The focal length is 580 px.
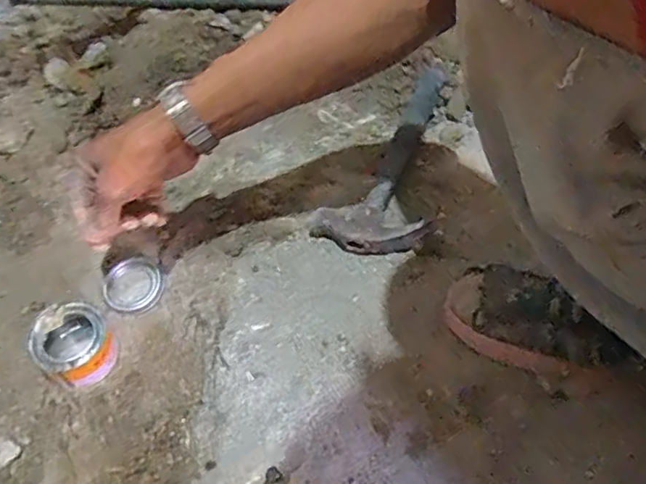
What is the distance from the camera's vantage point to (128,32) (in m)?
0.752

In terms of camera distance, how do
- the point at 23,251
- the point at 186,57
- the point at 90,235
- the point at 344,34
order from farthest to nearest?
the point at 186,57
the point at 23,251
the point at 90,235
the point at 344,34

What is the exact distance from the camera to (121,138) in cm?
47.4

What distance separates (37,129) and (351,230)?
1.473ft

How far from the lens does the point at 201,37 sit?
0.740 metres

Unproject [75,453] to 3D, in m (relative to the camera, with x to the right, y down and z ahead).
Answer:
(-0.218, 0.187, 0.509)

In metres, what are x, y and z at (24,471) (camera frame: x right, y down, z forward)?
(-0.260, 0.200, 0.502)

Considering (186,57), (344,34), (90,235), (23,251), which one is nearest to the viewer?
(344,34)

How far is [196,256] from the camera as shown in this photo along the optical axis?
0.616m

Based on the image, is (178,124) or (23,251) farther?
(23,251)

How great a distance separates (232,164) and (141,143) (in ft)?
0.754

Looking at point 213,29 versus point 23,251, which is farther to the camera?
point 213,29

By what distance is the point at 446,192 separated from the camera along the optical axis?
2.196 feet

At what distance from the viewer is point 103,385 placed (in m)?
0.546

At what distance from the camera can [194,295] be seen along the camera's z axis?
0.594m

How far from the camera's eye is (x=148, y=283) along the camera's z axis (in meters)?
0.604

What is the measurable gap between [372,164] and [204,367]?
30.5 cm

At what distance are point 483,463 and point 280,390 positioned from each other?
0.182m

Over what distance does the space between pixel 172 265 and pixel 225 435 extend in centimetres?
19.6

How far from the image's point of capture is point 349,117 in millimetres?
747

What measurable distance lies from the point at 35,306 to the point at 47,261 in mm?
63

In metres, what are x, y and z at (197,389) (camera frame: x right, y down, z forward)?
(-0.117, 0.137, 0.539)
